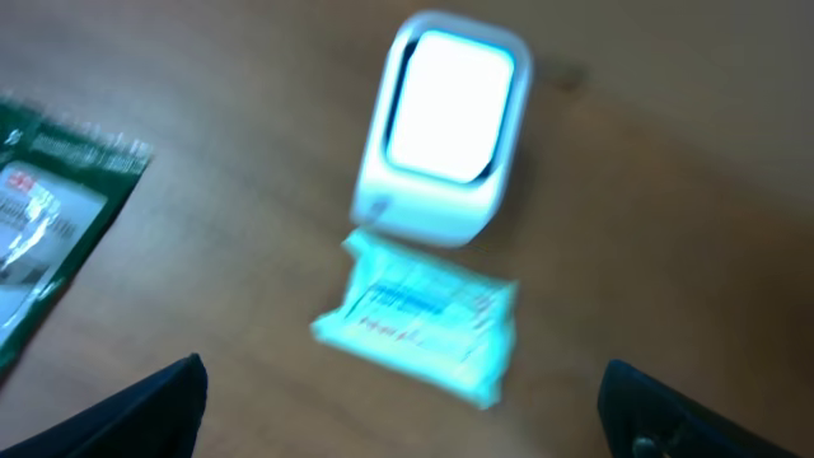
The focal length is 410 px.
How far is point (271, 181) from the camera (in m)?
0.303
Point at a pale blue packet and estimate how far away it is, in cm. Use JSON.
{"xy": [422, 319], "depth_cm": 29.7}
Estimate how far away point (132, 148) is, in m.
0.291
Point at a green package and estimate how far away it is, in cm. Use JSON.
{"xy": [69, 172], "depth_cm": 27.5}
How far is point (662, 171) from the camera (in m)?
0.368
